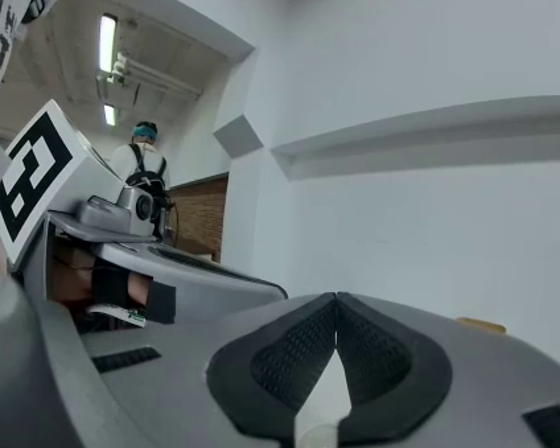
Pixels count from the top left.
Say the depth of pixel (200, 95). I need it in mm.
2988

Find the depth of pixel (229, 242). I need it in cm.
133.2

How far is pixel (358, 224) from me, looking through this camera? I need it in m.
0.827

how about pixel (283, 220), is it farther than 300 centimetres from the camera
Nope

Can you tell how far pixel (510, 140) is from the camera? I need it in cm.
33.7

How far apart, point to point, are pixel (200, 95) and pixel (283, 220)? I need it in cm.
309.3

